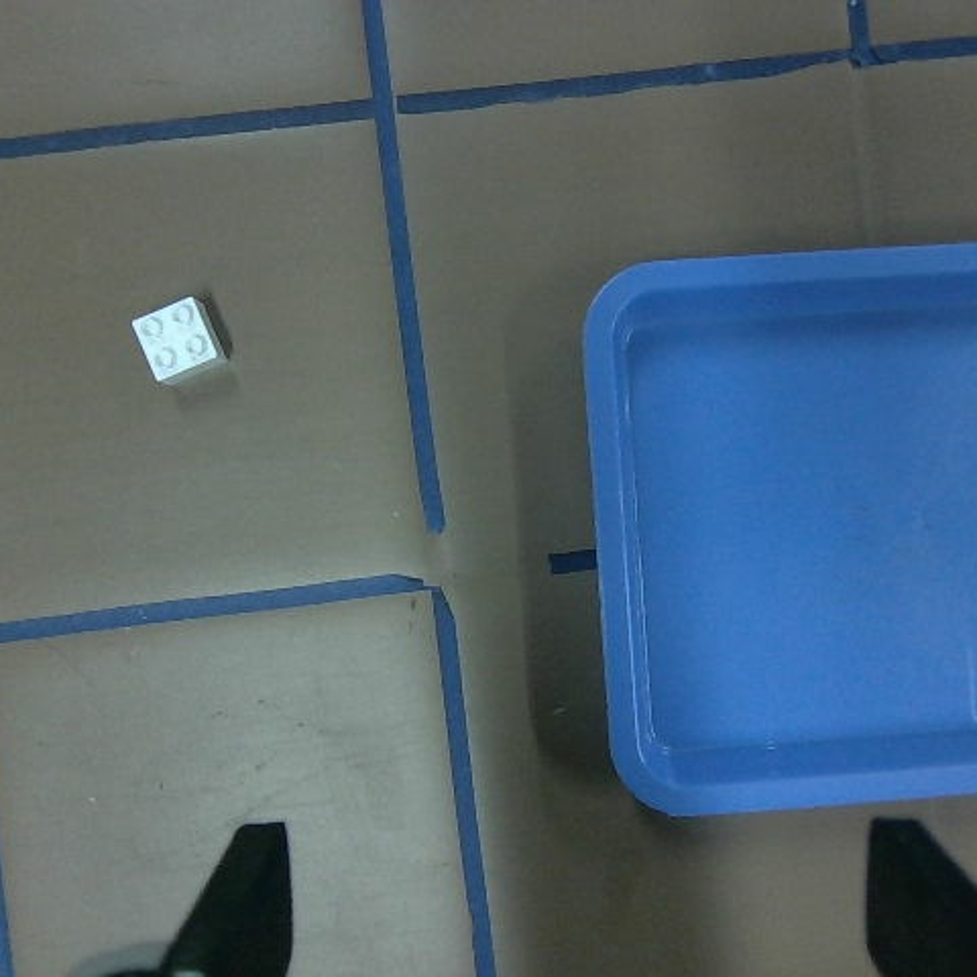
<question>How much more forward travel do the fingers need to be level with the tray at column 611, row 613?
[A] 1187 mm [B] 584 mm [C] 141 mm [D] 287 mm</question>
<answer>D</answer>
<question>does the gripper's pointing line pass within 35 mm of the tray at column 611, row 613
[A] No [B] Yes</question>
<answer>A</answer>
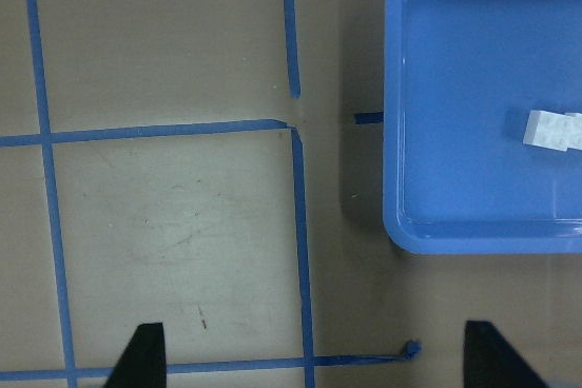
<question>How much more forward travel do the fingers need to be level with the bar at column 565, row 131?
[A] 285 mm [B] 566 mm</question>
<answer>A</answer>
